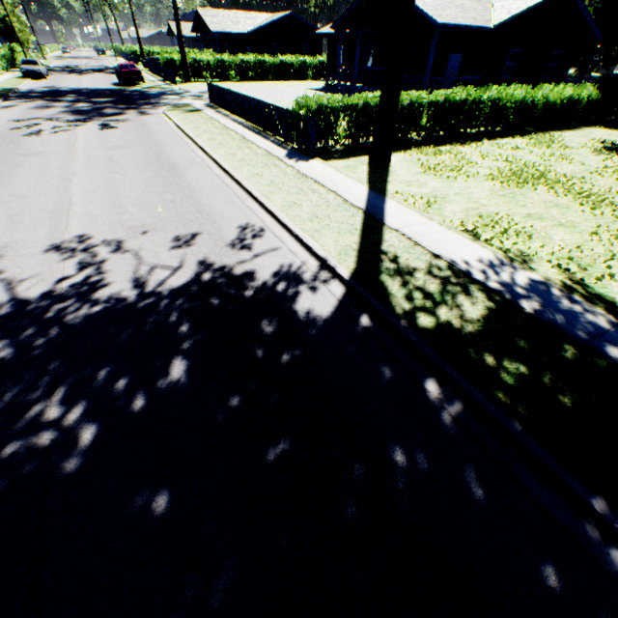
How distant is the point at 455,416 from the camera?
3.61 metres

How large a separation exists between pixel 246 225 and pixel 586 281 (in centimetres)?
703

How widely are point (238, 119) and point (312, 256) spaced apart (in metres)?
15.0

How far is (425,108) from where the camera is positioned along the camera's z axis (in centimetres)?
1390

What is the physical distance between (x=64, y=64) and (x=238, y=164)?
69622 mm

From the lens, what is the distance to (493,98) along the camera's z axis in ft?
50.2

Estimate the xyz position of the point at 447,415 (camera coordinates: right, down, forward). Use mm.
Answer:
(1622, 1249, 3617)

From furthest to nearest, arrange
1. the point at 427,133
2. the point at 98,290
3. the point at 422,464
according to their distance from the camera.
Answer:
the point at 427,133
the point at 98,290
the point at 422,464

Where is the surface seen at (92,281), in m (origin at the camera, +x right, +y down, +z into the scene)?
(-3.80, -0.48, 5.41)

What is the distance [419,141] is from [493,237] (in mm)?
9891

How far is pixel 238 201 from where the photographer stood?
332 inches

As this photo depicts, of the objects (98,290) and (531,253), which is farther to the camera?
(531,253)

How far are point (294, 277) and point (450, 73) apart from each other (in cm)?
2594

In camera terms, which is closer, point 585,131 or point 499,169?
point 499,169

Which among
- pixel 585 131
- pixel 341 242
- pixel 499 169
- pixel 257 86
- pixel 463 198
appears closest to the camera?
pixel 341 242

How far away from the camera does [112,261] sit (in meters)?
5.93

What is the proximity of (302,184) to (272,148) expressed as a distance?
4.50 metres

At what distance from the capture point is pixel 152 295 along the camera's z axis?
16.9 ft

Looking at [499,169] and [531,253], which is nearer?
[531,253]

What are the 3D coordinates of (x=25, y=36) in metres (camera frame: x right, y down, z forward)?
(-46.66, -44.91, 50.88)

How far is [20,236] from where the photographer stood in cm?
658

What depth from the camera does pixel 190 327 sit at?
4598 millimetres

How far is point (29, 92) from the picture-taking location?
24422mm
